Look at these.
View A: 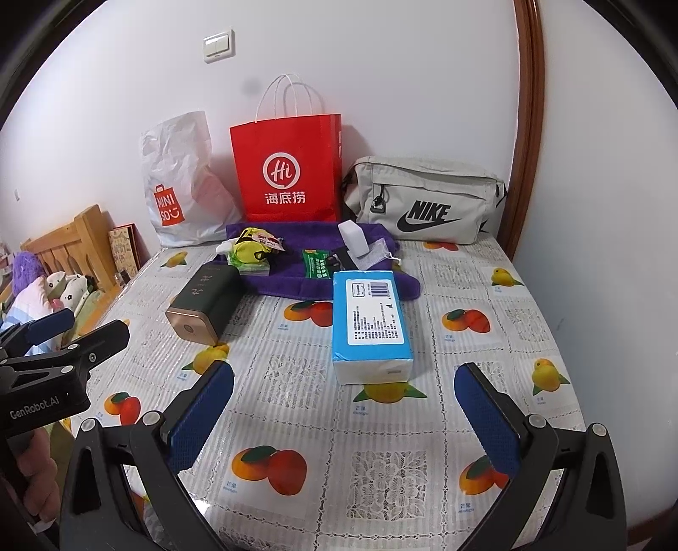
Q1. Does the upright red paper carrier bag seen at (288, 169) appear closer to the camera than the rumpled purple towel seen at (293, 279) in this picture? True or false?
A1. false

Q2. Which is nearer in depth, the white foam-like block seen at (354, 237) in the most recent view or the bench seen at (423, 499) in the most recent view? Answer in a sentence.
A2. The bench is closer.

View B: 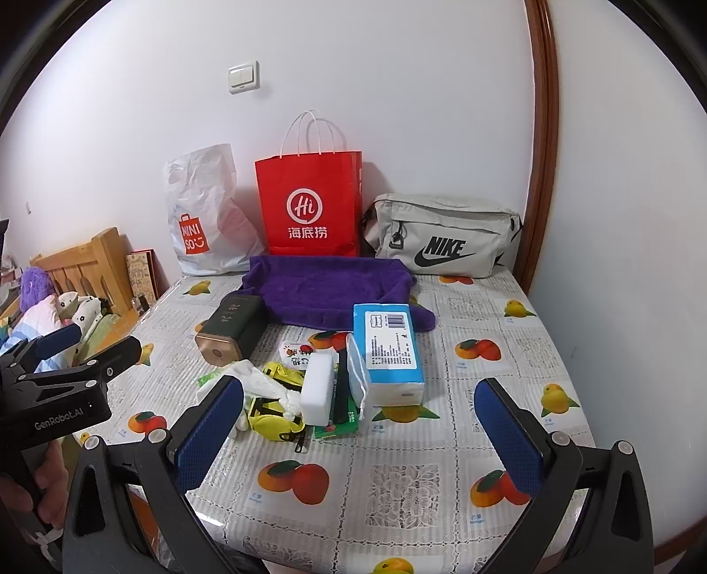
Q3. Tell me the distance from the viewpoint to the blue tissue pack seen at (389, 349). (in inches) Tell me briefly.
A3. 13.9 inches from the camera.

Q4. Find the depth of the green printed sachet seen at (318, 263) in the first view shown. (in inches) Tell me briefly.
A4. Around 19.5 inches.

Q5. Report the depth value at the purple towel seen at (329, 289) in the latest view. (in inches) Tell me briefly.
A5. Roughly 22.6 inches from the viewpoint.

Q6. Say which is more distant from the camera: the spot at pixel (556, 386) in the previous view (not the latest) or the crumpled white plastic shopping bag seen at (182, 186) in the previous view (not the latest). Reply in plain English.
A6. Looks like the crumpled white plastic shopping bag seen at (182, 186) in the previous view (not the latest).

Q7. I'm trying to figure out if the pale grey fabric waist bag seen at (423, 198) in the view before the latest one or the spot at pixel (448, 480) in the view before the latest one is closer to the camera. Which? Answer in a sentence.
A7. The spot at pixel (448, 480) in the view before the latest one is the nearer one.

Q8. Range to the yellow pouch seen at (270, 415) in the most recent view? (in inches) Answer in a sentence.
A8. It's roughly 11.5 inches from the lens.

